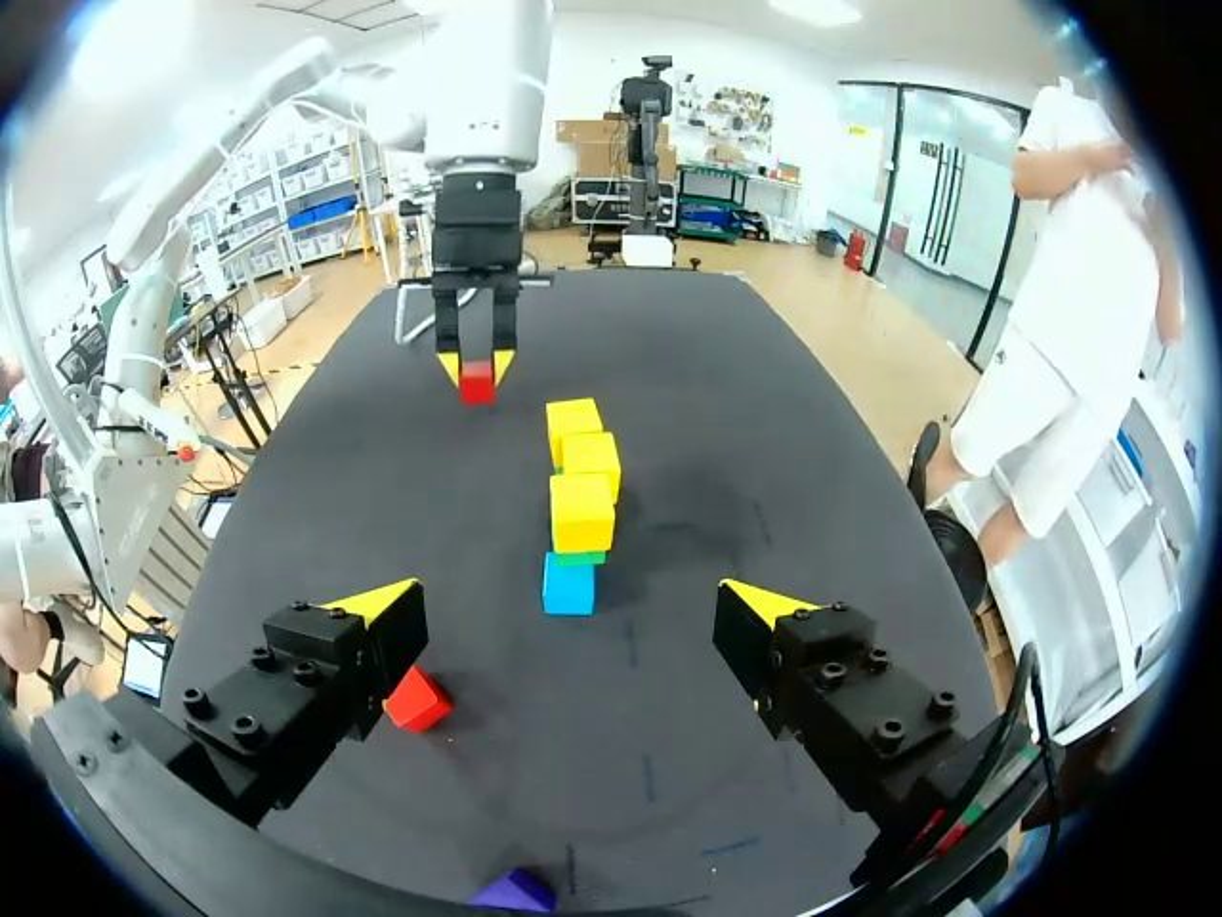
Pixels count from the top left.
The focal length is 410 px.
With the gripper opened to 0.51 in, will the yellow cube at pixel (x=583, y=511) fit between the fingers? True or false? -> False
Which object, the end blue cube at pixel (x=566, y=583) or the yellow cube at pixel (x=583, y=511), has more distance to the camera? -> I'd go with the end blue cube.
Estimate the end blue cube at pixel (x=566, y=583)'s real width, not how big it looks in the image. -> Approximately 1.2 in.
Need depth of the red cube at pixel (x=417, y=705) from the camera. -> Roughly 6.6 in.
